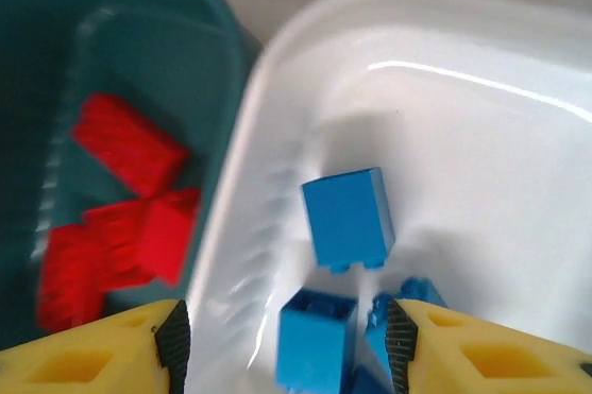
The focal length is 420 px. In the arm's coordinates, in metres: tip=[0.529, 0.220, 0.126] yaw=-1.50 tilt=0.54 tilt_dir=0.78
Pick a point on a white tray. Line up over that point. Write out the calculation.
White tray: at (485, 104)
Going straight down, the gripper lands at: (366, 234)
Offset right in the picture ≈ 0.048 m
Offset up in the picture ≈ 0.057 m
Picture right, in the arm's axes = (cos(yaw), sin(yaw)) = (cos(-1.50), sin(-1.50)) = (0.071, -0.997)
Picture up, in the arm's axes = (-sin(yaw), cos(yaw)) = (0.997, 0.071)
Move = offset right · picture right + offset up · picture up = 0.048 · (0.071, -0.997) + 0.057 · (0.997, 0.071) = (0.060, -0.044) m
Goal = tip + move = (0.529, 0.220) + (0.060, -0.044) = (0.589, 0.176) m
Length of the move = √(0.060² + (-0.044)²) = 0.074 m
Lined up before moving (within 0.02 m)? 0.074 ≥ 0.02, so no
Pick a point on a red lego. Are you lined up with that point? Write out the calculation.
Red lego: at (145, 158)
Going straight down, the gripper lands at: (366, 234)
Offset right in the picture ≈ -0.125 m
Offset up in the picture ≈ 0.031 m
Picture right, in the arm's axes = (cos(yaw), sin(yaw)) = (cos(-1.50), sin(-1.50)) = (0.071, -0.997)
Picture up, in the arm's axes = (-sin(yaw), cos(yaw)) = (0.997, 0.071)
Move = offset right · picture right + offset up · picture up = -0.125 · (0.071, -0.997) + 0.031 · (0.997, 0.071) = (0.022, 0.127) m
Goal = tip + move = (0.529, 0.220) + (0.022, 0.127) = (0.551, 0.347) m
Length of the move = √(0.022² + 0.127²) = 0.129 m
Lined up (within 0.02 m)? 0.129 ≥ 0.02, so no
